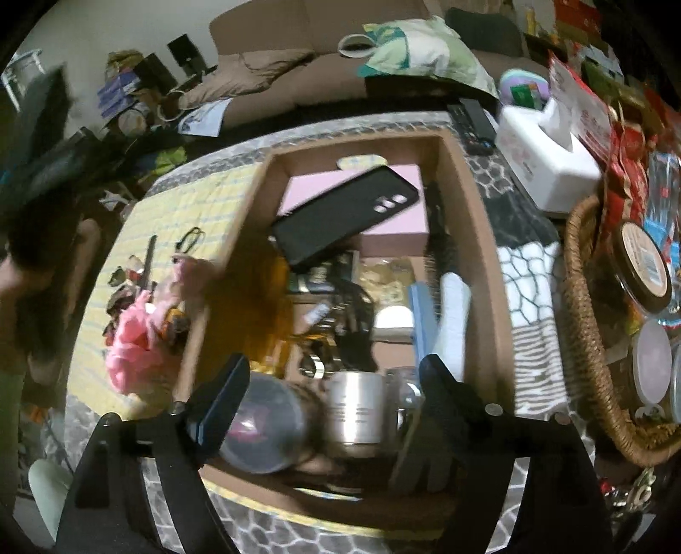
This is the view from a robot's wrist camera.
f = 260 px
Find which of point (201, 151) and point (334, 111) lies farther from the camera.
point (201, 151)

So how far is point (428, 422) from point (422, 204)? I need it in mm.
around 211 mm

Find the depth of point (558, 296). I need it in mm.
around 207 mm

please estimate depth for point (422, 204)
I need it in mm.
around 261 mm

